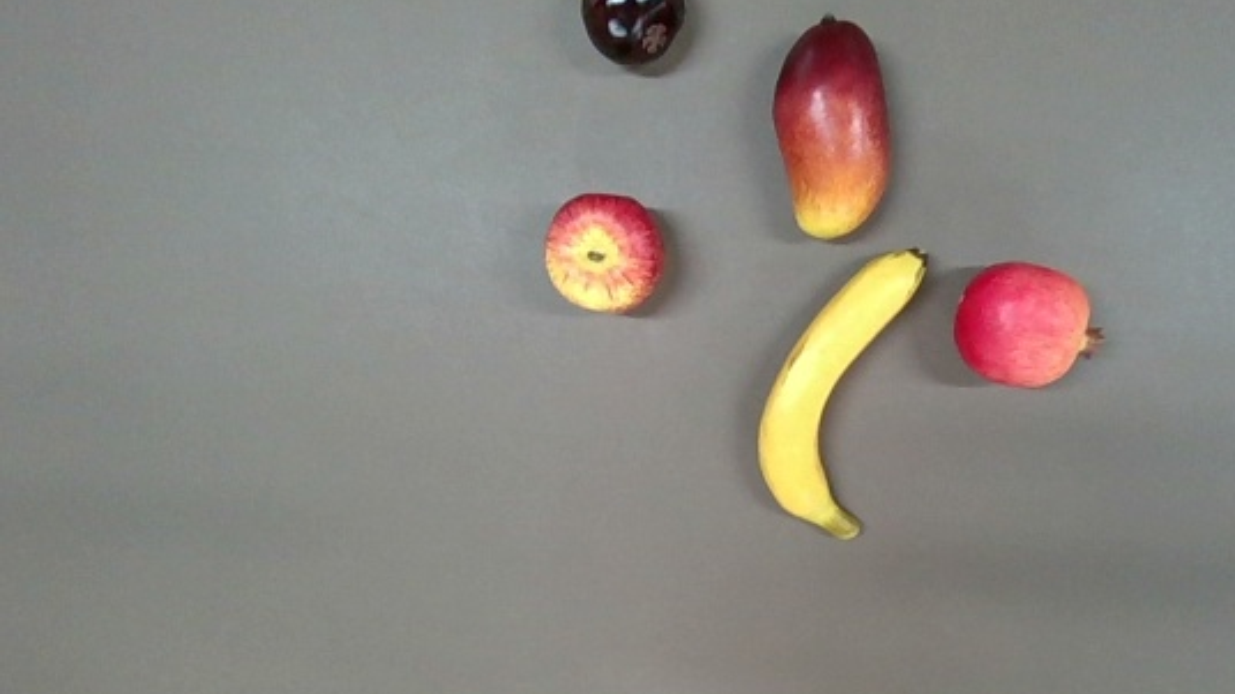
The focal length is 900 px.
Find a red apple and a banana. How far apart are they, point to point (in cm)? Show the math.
Red apple: at (602, 250), depth ≈ 52.3 cm
Banana: at (867, 303), depth ≈ 54.6 cm
Difference across the image ≈ 16.0 cm
Depth difference = 54.6 - 52.3 = 2.3 cm
Straight-line distance = √(difference across the image² + depth difference²) = √(16.0² + 2.3²) = 16.2 cm
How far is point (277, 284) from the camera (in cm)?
60.2
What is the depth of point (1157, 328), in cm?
57.6
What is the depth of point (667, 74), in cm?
56.1
